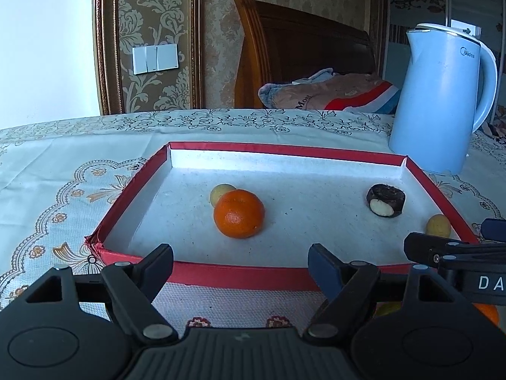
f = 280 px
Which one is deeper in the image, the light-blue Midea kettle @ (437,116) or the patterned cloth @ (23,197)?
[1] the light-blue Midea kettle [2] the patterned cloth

1

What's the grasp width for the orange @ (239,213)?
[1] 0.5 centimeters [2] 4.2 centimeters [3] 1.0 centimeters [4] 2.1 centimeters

2

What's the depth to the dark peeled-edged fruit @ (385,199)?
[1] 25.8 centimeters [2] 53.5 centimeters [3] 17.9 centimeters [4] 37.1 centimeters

1

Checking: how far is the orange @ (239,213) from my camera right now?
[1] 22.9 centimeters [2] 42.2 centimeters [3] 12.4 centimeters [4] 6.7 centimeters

1

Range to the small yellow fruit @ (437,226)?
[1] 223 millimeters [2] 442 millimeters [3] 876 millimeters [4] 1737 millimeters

1

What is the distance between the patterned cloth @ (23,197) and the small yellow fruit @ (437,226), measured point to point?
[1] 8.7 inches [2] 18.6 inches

2

